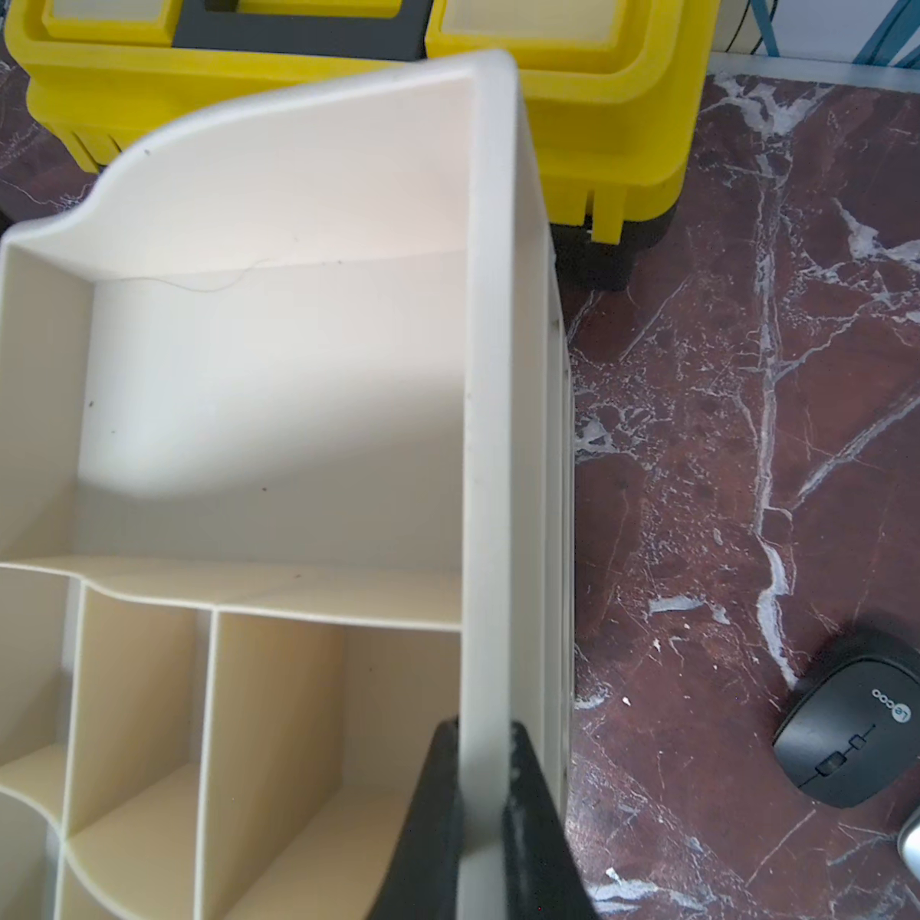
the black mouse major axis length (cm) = 10.0
